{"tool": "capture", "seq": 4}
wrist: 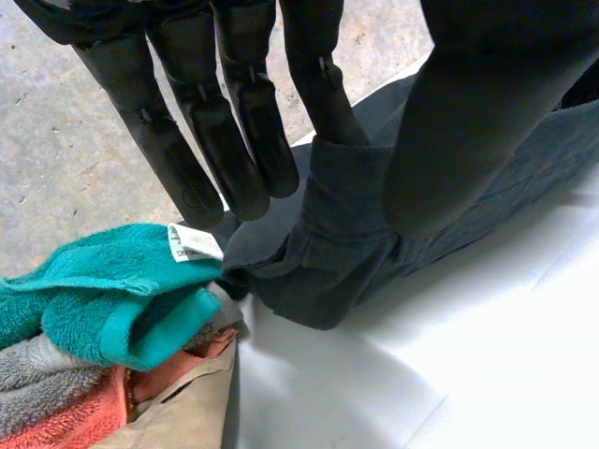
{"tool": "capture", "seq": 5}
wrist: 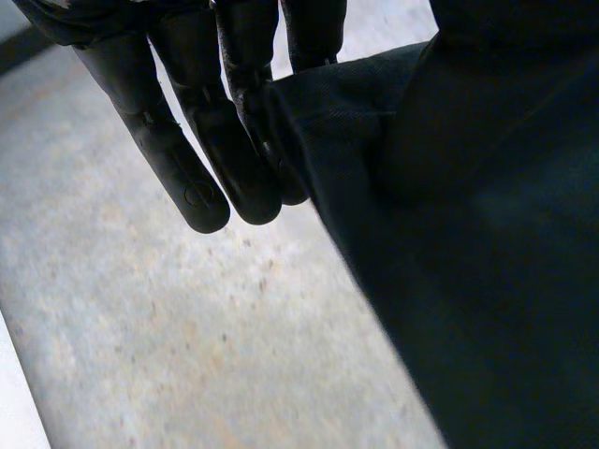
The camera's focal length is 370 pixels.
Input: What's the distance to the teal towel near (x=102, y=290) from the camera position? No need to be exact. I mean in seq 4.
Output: Looks like 21 centimeters.
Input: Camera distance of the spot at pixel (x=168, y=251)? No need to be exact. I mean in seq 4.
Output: 24 centimeters from the camera.
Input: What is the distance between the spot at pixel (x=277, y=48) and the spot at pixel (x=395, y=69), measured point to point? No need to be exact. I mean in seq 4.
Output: About 30 centimeters, straight-line.
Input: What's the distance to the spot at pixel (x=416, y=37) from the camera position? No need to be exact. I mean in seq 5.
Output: The camera is 85 centimeters from the spot at pixel (x=416, y=37).
